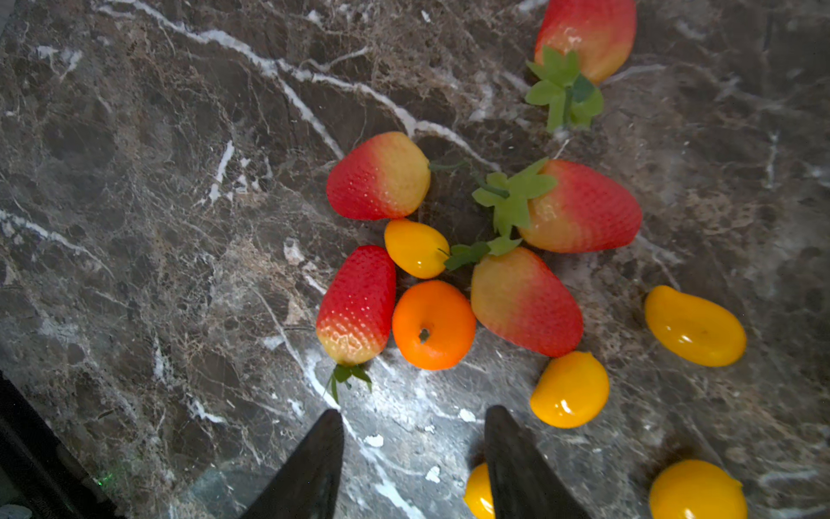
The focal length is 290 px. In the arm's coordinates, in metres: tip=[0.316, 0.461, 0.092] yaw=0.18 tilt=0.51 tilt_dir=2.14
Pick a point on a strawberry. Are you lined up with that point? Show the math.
Strawberry: pixel (525, 307)
Going straight down, the gripper lands at: (432, 367)
Error right in the picture: about 0.043 m
Error up in the picture: about 0.029 m
Picture right, in the arm's axes = (cos(yaw), sin(yaw)) = (cos(0.18), sin(0.18)) = (0.984, 0.179)
Picture up, in the arm's axes = (-sin(yaw), cos(yaw)) = (-0.179, 0.984)
Move = error right * picture right + error up * picture up = 0.043 * (0.984, 0.179) + 0.029 * (-0.179, 0.984) = (0.037, 0.036) m
Target = tip + move = (0.316, 0.461) + (0.037, 0.036) = (0.353, 0.497) m
Length of the move = sqrt(0.037^2 + 0.036^2) = 0.052 m
Lined up (within 0.02 m)? 0.052 >= 0.02, so no
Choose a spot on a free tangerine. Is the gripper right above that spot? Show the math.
Free tangerine: pixel (433, 319)
Going straight down, the gripper lands at: (432, 367)
Error right in the picture: about 0.001 m
Error up in the picture: about 0.022 m
Picture right, in the arm's axes = (cos(yaw), sin(yaw)) = (cos(0.18), sin(0.18)) = (0.984, 0.179)
Picture up, in the arm's axes = (-sin(yaw), cos(yaw)) = (-0.179, 0.984)
Move = error right * picture right + error up * picture up = 0.001 * (0.984, 0.179) + 0.022 * (-0.179, 0.984) = (-0.003, 0.022) m
Target = tip + move = (0.316, 0.461) + (-0.003, 0.022) = (0.313, 0.483) m
Length of the move = sqrt((-0.003)^2 + 0.022^2) = 0.022 m
Lined up (within 0.02 m)? 0.022 >= 0.02, so no
